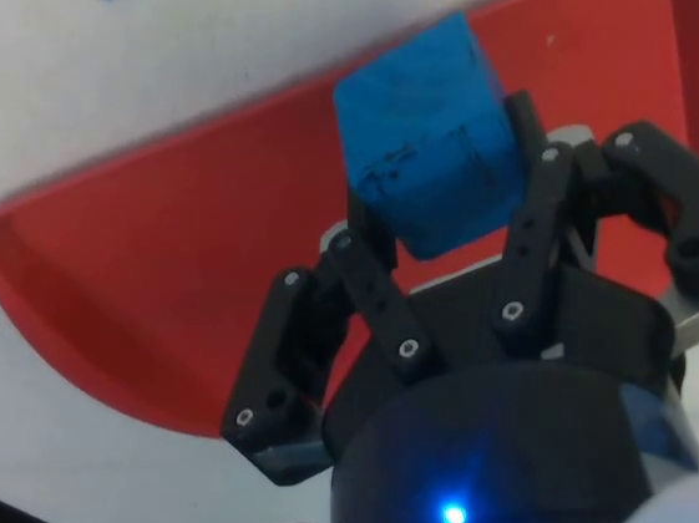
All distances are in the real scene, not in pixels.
Prompt: Point column 72, row 468 from point column 626, row 5, distance? Tell me briefly.
Response: About 49.3 centimeters, straight-line.

Prompt: Checking: how far is point column 64, row 108 from my camera right now? Tell me briefly.
Response: Roughly 32.4 centimeters from the viewpoint.

Prompt: between point column 674, row 51 and point column 72, row 468 which is further from camera
Tell me briefly.
Response: My answer is point column 72, row 468.

